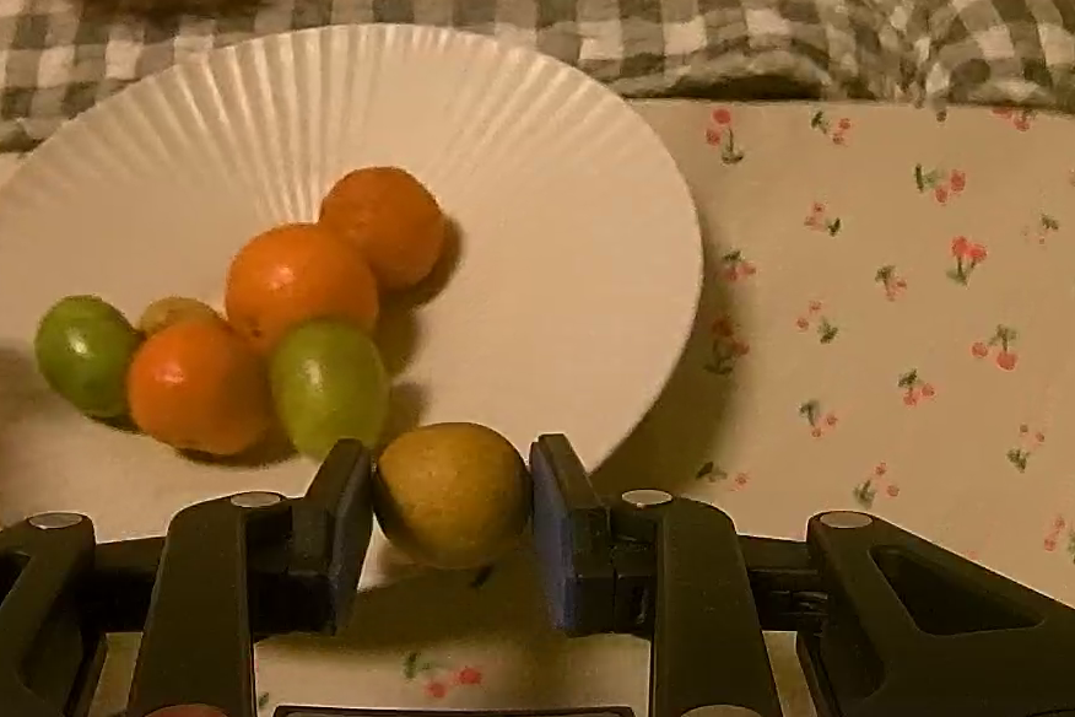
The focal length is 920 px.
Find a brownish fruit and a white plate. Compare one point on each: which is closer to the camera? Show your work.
Brownish fruit: pixel (452, 492), depth ≈ 12.7 cm
White plate: pixel (455, 91), depth ≈ 29.6 cm
Compare the depths: 12.7 < 29.6
Answer: brownish fruit
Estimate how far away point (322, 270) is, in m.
0.230
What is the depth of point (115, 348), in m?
0.217
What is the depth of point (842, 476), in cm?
21.3
